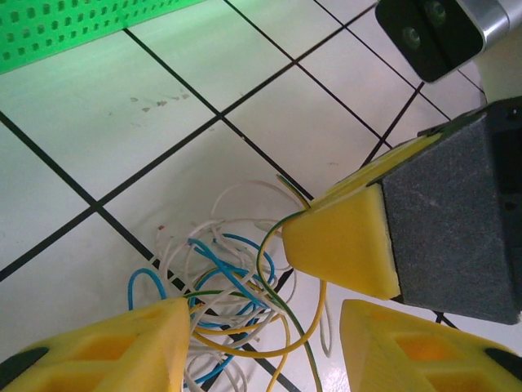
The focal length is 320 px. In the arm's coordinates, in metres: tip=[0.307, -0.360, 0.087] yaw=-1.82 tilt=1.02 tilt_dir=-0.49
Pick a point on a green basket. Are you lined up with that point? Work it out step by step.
Green basket: pixel (38, 28)
Where the gripper would land if lowered straight down: (210, 338)
Gap right in the picture: about -0.107 m
Gap up in the picture: about 0.141 m
Picture right, in the arm's axes = (cos(yaw), sin(yaw)) = (cos(-1.82), sin(-1.82)) = (-0.247, -0.969)
Picture up, in the arm's axes = (-sin(yaw), cos(yaw)) = (0.969, -0.247)
Move = gap right * picture right + gap up * picture up = -0.107 * (-0.247, -0.969) + 0.141 * (0.969, -0.247) = (0.163, 0.069) m
Goal = tip + move = (0.307, -0.360) + (0.163, 0.069) = (0.470, -0.291) m
Length of the move = sqrt(0.163^2 + 0.069^2) = 0.177 m
Lined up (within 0.02 m)? 0.177 >= 0.02, so no
